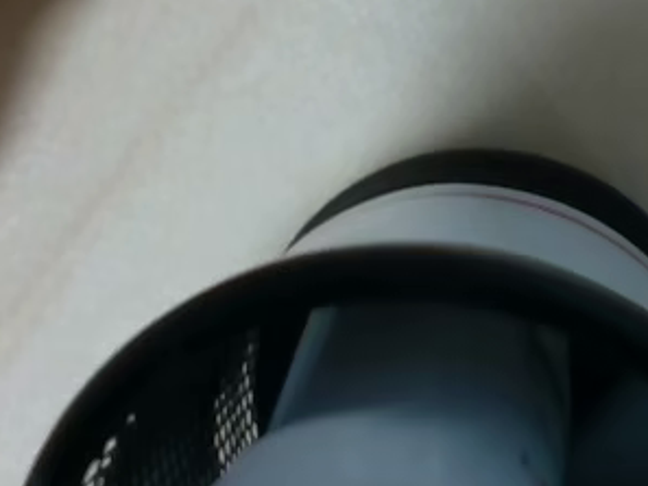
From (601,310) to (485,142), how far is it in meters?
0.096

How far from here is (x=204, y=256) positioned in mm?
239

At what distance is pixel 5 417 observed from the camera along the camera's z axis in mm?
253

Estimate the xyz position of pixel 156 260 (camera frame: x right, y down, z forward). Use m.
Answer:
(-0.030, 0.003, 0.241)

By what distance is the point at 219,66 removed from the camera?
0.230 metres

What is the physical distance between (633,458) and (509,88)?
0.215ft

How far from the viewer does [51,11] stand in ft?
0.765

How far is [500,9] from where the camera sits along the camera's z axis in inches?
8.64

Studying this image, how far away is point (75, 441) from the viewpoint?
14.2 centimetres

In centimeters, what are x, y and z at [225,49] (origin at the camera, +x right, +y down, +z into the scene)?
(-1.7, -3.3, 22.9)

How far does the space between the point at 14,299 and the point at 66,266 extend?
0.039ft

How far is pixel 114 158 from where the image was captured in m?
0.238

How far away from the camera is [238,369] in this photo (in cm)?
21.1

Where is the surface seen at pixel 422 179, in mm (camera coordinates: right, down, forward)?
(16, -11, 221)

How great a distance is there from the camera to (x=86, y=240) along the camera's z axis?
0.796ft

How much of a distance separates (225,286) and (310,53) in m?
0.097

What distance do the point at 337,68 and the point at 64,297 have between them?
0.216 feet

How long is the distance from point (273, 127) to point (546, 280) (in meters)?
0.106
